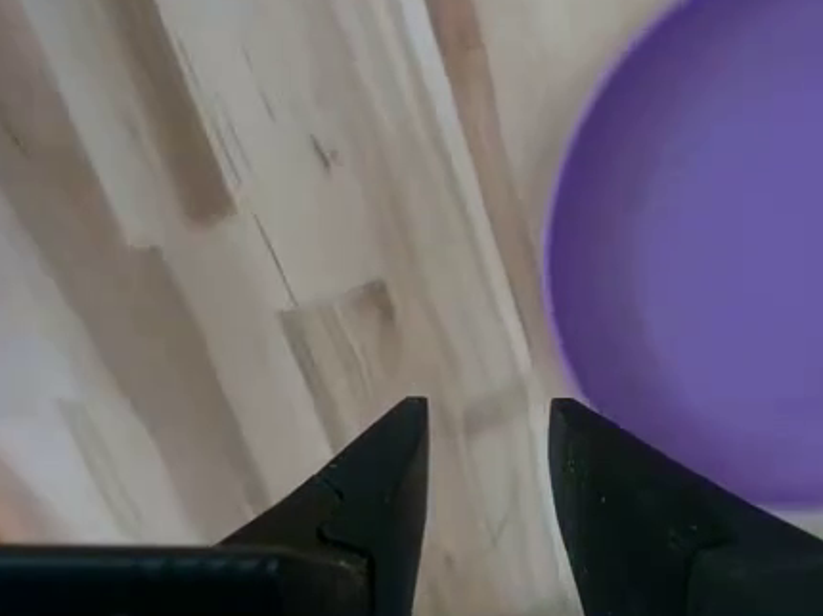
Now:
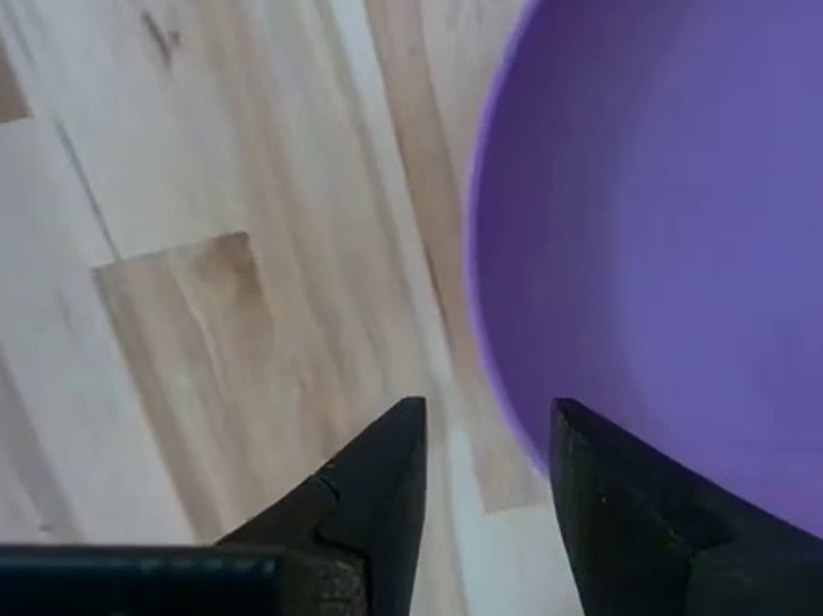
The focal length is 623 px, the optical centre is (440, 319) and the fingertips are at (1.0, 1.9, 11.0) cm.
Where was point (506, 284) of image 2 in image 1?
[572, 305]
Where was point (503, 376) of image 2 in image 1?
[575, 367]
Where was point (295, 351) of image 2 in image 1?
[421, 359]
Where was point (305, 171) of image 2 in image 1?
[424, 236]
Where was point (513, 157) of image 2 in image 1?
[574, 218]
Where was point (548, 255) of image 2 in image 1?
[599, 282]
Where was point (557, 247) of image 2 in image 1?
[605, 276]
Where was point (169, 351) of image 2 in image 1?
[332, 365]
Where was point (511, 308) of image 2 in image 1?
[576, 322]
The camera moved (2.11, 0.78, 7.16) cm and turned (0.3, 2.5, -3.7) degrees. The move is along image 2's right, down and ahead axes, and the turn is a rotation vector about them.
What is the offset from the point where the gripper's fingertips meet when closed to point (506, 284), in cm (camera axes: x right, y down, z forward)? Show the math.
In image 1: (572, 305)
Lens distortion: small
Without the rotation = (572, 305) rotated by (-0.3, -2.5, 3.7) degrees = (544, 316)
Disparity in x = 544 - 506 = 38 px
Pixels from centre = 544 - 440 = 104 px
Depth = (focal length · move right - pixels from centre · move ahead) / disparity = (623 · 2.11 - 104 · 7.16) / 38 = (1314.53 - 744.64) / 38 = 569.89 / 38 = 15.0 cm
Right of the camera = (x - centre x) · depth / focal length = (506 - 440) · 15.0 / 623 = 1.6 cm
Down from the camera = (y - centre y) · depth / focal length = (284 - 319) · 15.0 / 623 = -0.8 cm
From the fingertips = (right, down, depth) - fingertips = (1.6, -0.8, 15.0) - (1.0, 1.9, 11.0) = (0.6, -2.7, 4.0) cm
Between the fingers? no
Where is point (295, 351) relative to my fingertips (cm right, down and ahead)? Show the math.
In image 1: (421, 359)
Lens distortion: small
Without the rotation = (421, 359) rotated by (-0.3, -2.5, 3.7) degrees = (391, 360)
Disparity in x = 391 - 295 = 96 px
Pixels from centre = 391 - 440 = -49 px
Depth = (focal length · move right - pixels from centre · move ahead) / disparity = (623 · 2.11 - (-49) · 7.16) / 96 = (1314.53 - (-350.84)) / 96 = 1665.37 / 96 = 17.3 cm
Right of the camera = (x - centre x) · depth / focal length = (295 - 440) · 17.3 / 623 = -4.0 cm
Down from the camera = (y - centre y) · depth / focal length = (351 - 319) · 17.3 / 623 = 0.9 cm
From the fingertips = (right, down, depth) - fingertips = (-4.0, 0.9, 17.3) - (1.0, 1.9, 11.0) = (-5.0, -1.0, 6.3) cm
Between the fingers? no
